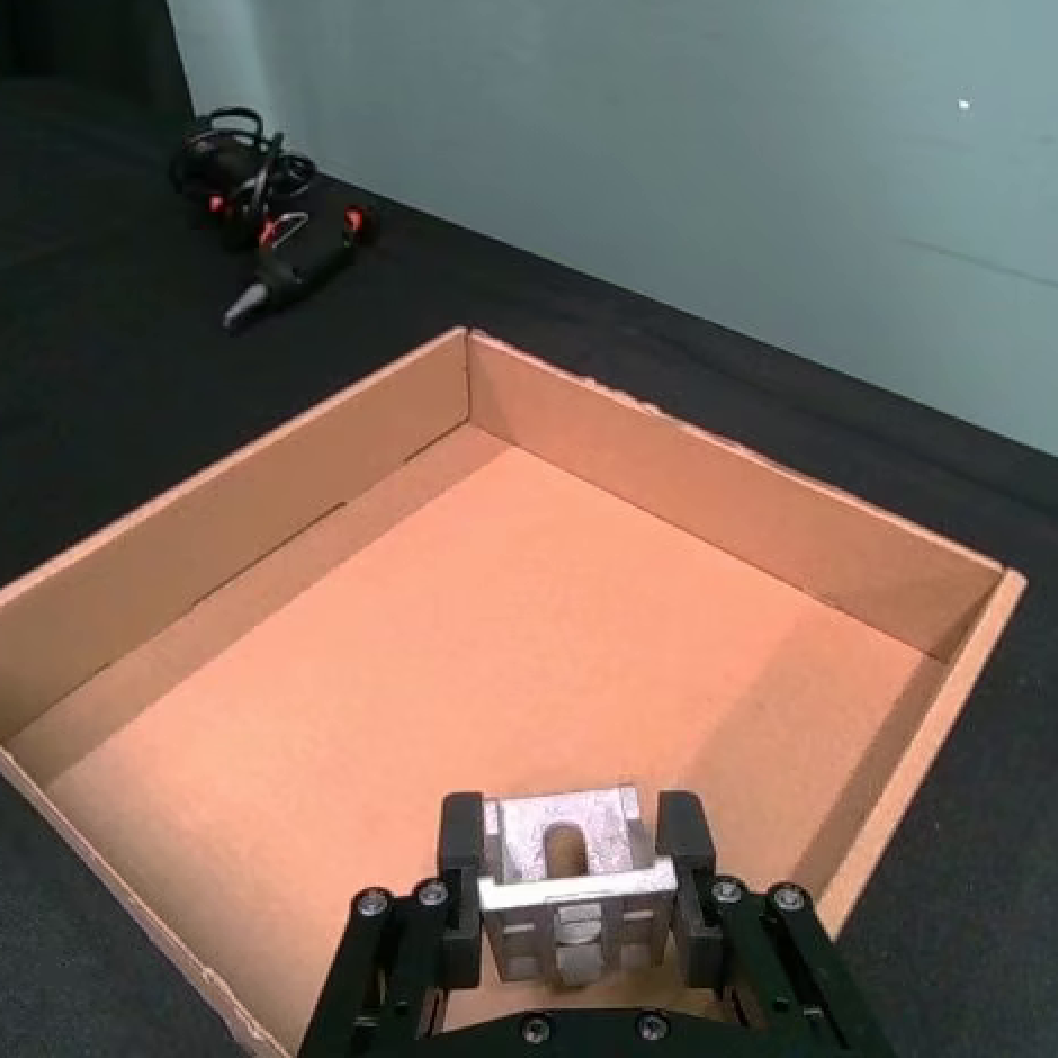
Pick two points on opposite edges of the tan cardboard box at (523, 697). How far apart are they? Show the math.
Real size ≈ 21.2 cm
Edges: (139, 921), (861, 502)
Apparent size = √((861 - 139)² + (921 - 502)²) = 835 px
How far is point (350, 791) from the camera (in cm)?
22.6
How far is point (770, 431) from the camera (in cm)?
34.9
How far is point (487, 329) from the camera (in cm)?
40.2
